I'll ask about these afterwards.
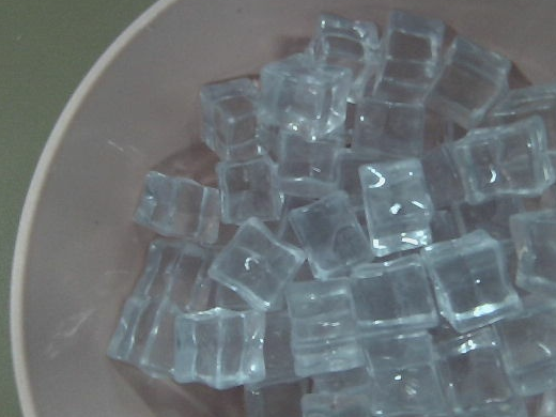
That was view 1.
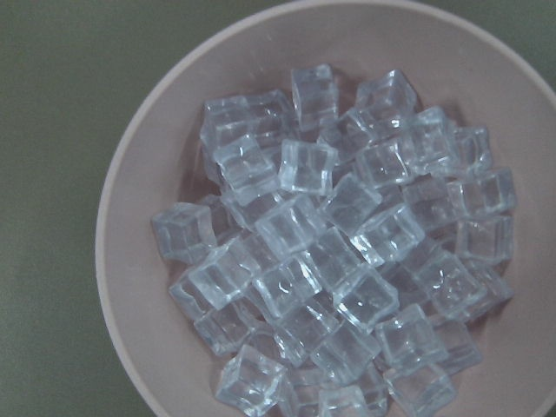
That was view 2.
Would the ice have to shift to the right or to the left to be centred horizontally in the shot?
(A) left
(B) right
(B) right
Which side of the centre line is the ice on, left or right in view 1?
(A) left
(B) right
(A) left
